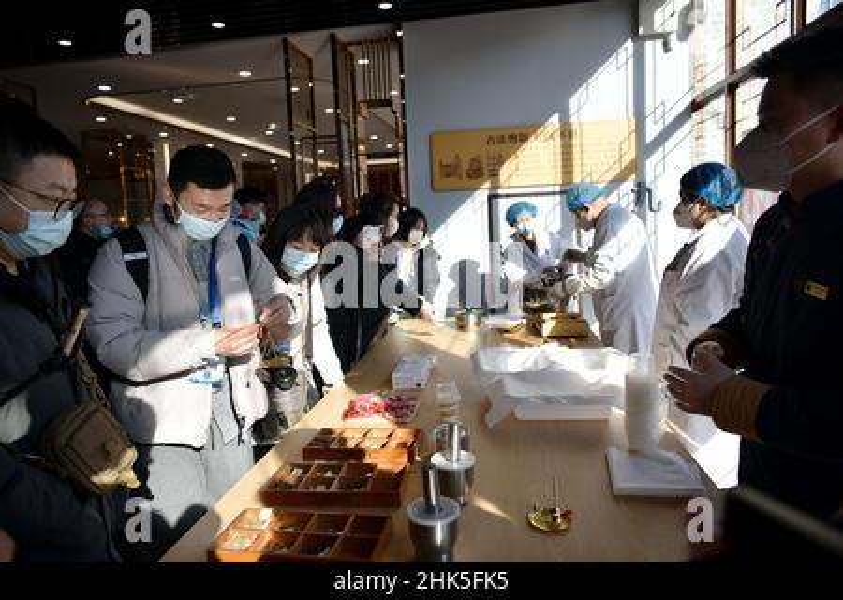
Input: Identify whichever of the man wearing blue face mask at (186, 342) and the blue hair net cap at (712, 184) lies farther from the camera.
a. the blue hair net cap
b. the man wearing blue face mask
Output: a. the blue hair net cap
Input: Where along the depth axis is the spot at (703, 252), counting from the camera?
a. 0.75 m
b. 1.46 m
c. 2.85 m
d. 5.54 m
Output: c. 2.85 m
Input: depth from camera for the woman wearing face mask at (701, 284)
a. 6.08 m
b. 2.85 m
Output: b. 2.85 m
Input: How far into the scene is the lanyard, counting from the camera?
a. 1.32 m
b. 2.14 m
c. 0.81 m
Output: b. 2.14 m
